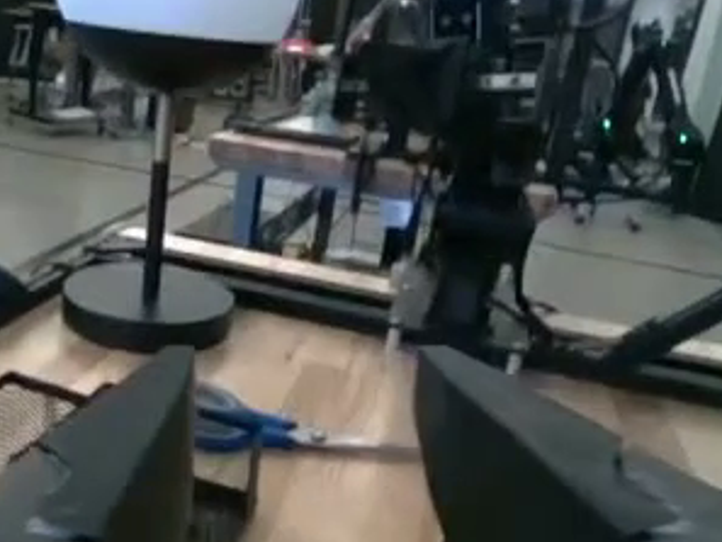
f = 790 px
depth at the surface at (222, 414)	56 cm
the surface at (147, 18) observed depth	55 cm
the surface at (492, 234) camera range	73 cm
